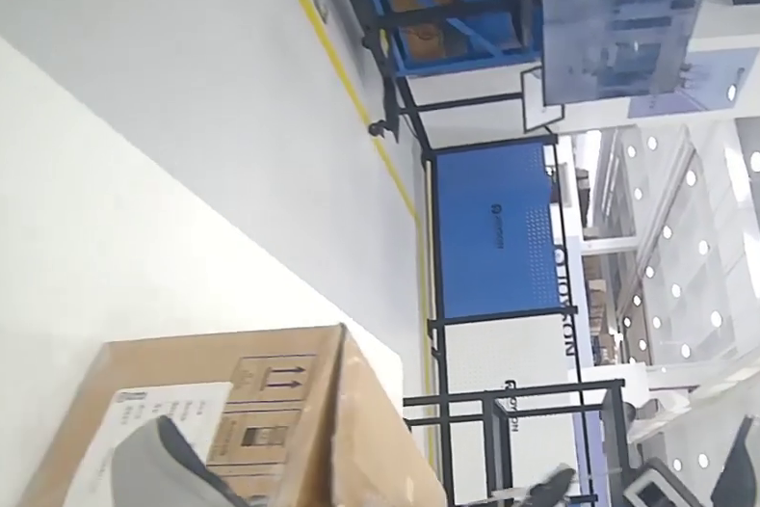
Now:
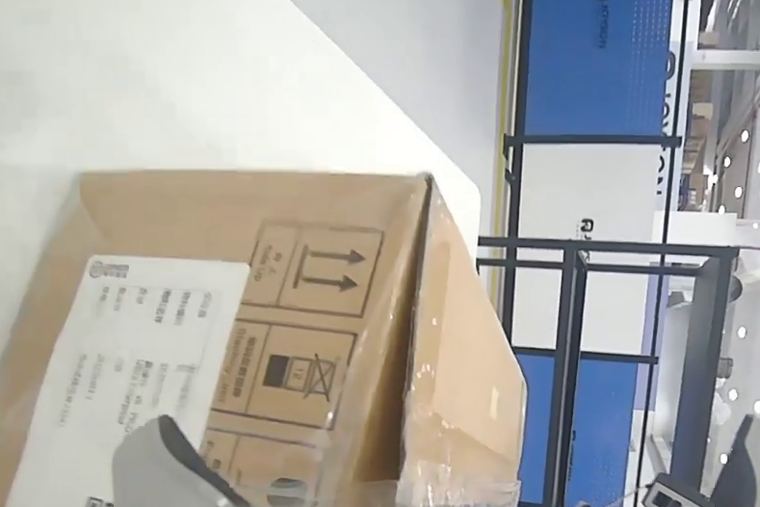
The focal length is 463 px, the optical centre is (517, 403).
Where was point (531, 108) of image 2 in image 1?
[448, 297]
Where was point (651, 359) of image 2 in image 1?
[591, 497]
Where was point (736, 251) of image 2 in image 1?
[626, 381]
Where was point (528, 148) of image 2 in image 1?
[449, 329]
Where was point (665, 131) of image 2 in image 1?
[563, 303]
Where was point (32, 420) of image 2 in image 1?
[67, 494]
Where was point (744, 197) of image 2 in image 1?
[648, 348]
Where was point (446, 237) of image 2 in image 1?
[357, 358]
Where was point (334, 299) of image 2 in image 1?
[287, 393]
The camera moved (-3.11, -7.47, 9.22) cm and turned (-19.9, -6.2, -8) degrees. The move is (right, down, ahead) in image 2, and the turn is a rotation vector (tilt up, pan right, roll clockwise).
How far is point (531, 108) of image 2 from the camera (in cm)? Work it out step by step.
Match in image 1: (448, 297)
Lens distortion: small
With the camera's turn undone = (448, 297) rotated by (19.9, 6.2, 8) degrees = (522, 100)
Parallax in x = 522 − 531 = -9 px, too small to triangulate
Depth by eye ≈ 301.5 cm
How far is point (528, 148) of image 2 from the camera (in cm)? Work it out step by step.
Match in image 1: (449, 329)
Lens distortion: small
With the camera's turn undone = (449, 329) rotated by (19.9, 6.2, 8) degrees = (519, 142)
Parallax in x = 519 − 528 = -9 px, too small to triangulate
Depth by eye ≈ 306.4 cm
